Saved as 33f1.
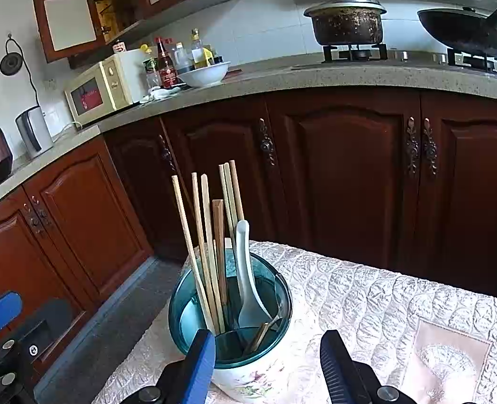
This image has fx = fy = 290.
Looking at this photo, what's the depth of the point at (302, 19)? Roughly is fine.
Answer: The camera is 108 cm from the point at (302, 19).
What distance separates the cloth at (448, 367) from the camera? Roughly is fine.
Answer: The depth is 24 cm.
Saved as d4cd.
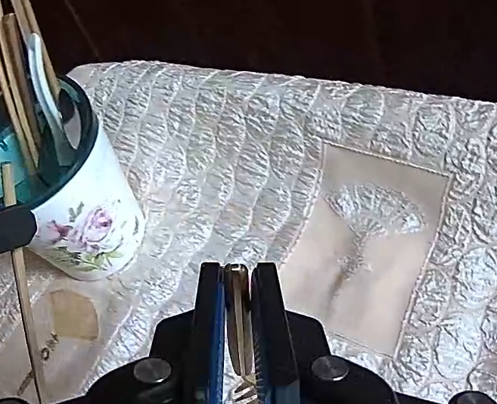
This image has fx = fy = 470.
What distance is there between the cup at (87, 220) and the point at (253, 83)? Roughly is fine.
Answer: Around 18 cm, point to point.
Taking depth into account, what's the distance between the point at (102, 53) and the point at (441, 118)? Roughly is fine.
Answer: The distance is about 103 cm.
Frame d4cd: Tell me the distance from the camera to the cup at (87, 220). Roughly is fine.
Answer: Roughly 33 cm from the viewpoint.
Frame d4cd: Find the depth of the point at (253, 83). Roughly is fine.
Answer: Estimated at 39 cm.
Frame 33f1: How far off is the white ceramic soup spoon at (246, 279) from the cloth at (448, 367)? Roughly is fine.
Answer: Estimated: 26 cm.
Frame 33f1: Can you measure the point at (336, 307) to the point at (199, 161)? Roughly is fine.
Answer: Roughly 76 cm.
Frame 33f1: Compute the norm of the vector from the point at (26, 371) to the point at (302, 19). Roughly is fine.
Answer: Somewhere around 136 cm.
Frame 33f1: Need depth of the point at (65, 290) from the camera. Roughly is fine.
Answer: It's roughly 102 cm from the lens.
